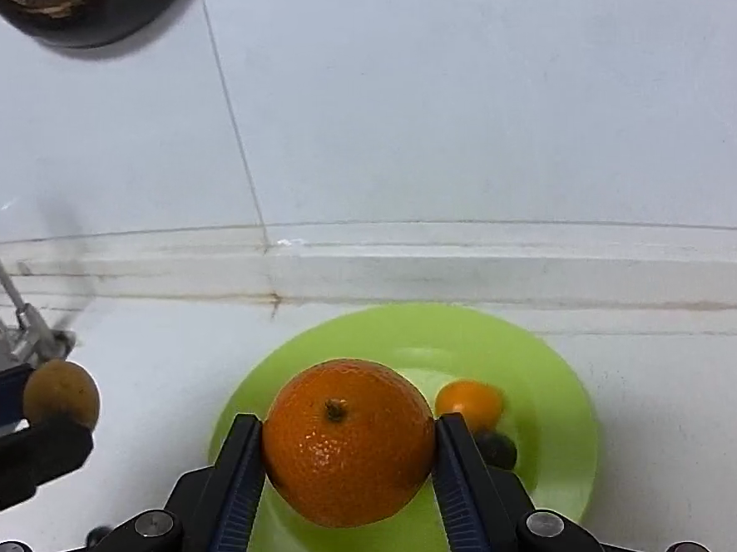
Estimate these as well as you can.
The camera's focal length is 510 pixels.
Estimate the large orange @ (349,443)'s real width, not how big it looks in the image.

3.8cm.

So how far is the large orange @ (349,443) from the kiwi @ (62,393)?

9.1cm.

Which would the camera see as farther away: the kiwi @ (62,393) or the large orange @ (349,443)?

The kiwi.

